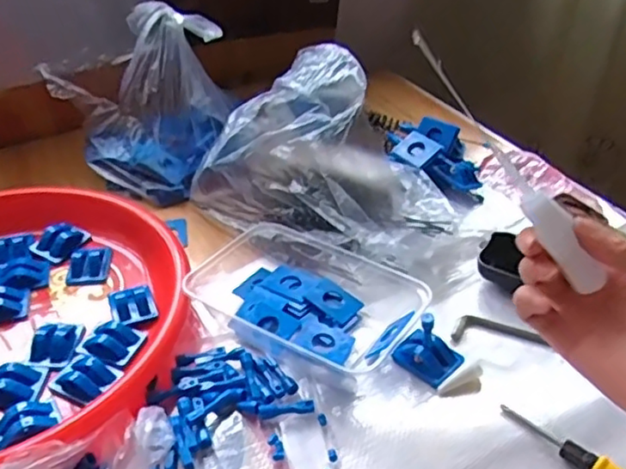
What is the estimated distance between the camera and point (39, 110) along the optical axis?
0.730m

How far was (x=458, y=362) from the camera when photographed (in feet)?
1.520

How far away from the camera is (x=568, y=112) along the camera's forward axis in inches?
49.75

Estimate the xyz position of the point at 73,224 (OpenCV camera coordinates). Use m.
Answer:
(-0.226, -0.009, 0.600)

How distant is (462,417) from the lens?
0.433 metres

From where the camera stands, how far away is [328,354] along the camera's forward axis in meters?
0.468

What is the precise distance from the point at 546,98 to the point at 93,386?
1.099 m

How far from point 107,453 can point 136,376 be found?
59 mm

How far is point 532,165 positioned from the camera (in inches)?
26.31

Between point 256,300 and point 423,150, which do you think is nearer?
point 256,300

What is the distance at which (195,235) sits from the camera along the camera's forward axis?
610 mm

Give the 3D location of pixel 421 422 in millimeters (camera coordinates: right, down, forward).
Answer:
(74, 127, 431)

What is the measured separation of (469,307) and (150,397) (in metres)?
0.261

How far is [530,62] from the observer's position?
1.233m

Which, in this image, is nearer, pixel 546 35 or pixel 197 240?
pixel 197 240

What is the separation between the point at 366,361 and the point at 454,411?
72mm

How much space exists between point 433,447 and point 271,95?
0.332 metres

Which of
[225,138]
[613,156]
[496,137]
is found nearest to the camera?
[225,138]

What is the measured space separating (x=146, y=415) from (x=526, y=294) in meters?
0.231

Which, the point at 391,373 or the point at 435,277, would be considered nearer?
the point at 391,373

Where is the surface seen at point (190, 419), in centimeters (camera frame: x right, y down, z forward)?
(-8.1, 12.3, 42.3)

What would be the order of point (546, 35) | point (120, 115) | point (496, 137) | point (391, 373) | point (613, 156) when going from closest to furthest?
point (391, 373) → point (120, 115) → point (496, 137) → point (546, 35) → point (613, 156)

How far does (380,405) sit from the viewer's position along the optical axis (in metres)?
0.447
